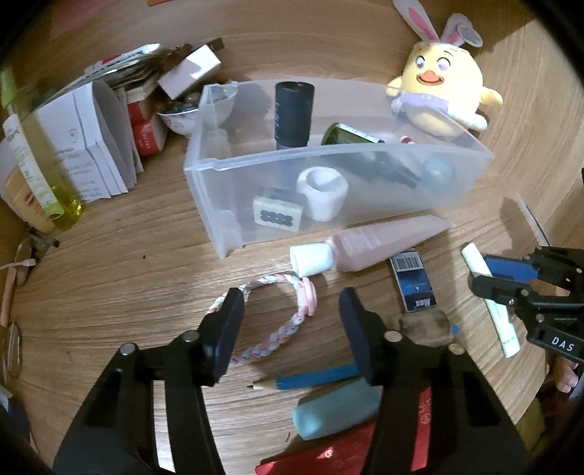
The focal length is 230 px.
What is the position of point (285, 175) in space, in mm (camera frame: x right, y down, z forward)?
(-3, -31, 113)

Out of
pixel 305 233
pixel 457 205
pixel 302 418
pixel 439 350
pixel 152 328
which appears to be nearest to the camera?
pixel 439 350

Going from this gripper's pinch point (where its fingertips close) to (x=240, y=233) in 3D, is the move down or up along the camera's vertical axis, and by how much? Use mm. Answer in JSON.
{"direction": "up", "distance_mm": 37}

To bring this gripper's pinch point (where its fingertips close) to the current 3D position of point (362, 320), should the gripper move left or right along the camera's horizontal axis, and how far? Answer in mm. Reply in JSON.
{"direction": "right", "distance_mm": 29}

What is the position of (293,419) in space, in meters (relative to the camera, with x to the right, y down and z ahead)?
(0.001, 0.092, 0.085)

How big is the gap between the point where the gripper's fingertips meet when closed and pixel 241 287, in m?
0.032

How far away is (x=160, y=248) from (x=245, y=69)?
28.1 centimetres

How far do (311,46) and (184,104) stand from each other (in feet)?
0.708

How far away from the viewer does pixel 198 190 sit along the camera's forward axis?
0.335ft

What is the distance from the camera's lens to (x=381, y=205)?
16.4 centimetres

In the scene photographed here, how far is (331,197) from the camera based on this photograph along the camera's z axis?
14.1 centimetres

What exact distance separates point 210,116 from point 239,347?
0.596ft

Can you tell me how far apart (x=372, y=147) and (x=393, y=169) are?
29 mm

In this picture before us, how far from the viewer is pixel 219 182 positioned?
0.337ft

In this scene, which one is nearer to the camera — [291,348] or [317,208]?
[291,348]

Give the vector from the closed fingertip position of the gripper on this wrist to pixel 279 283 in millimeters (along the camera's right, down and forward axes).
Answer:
(-8, -4, 14)

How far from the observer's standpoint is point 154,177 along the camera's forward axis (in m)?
0.212

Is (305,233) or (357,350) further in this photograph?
(305,233)

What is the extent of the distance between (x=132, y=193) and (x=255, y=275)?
0.173m

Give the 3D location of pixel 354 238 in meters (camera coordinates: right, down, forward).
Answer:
(0.044, 0.001, 0.152)

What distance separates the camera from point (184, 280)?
141mm

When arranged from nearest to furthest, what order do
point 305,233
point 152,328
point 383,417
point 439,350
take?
point 383,417 → point 439,350 → point 152,328 → point 305,233

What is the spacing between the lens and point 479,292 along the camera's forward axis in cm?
12.9

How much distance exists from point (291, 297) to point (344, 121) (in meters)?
0.233

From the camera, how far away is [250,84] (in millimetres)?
193

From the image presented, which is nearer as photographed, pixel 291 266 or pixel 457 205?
pixel 291 266

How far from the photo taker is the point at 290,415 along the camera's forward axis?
0.307 ft
